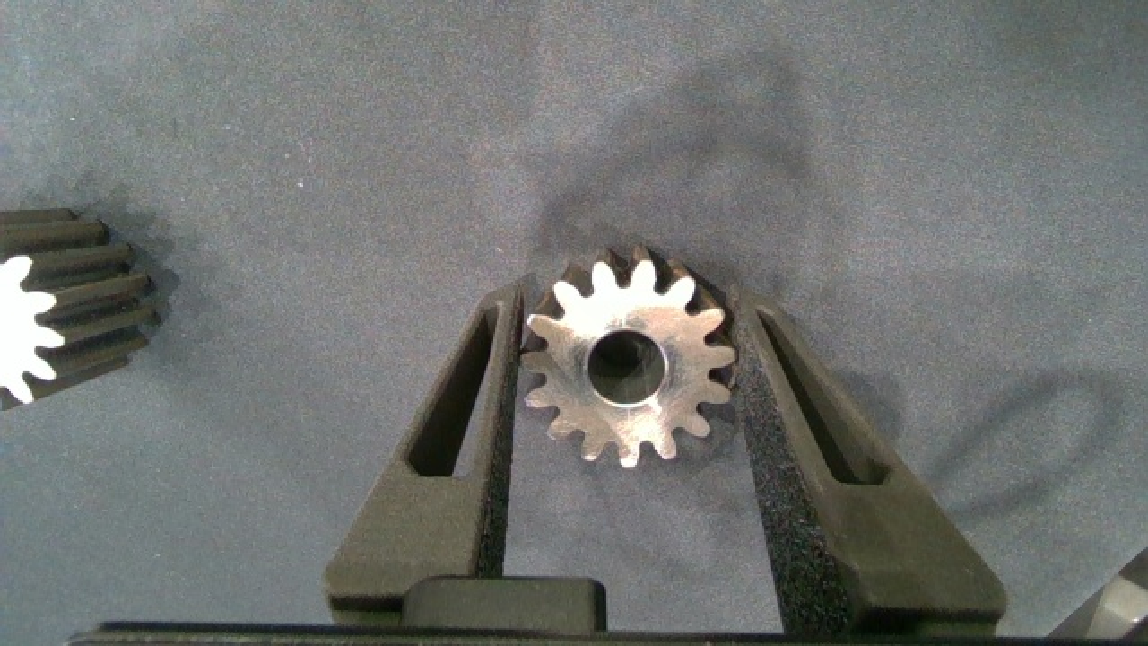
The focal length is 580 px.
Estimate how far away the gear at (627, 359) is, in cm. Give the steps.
Actual size ~ 4.2 cm
Edges: (616, 444), (643, 249)
Size in the image = sqrt((643 - 616)**2 + (444 - 249)**2) = 197 px
Distance = focal length * actual size / size in the image = 580 * 4.2 / 197 = 12.4 cm
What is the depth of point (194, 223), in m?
0.135
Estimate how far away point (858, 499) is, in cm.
7.5
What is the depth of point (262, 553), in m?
0.158
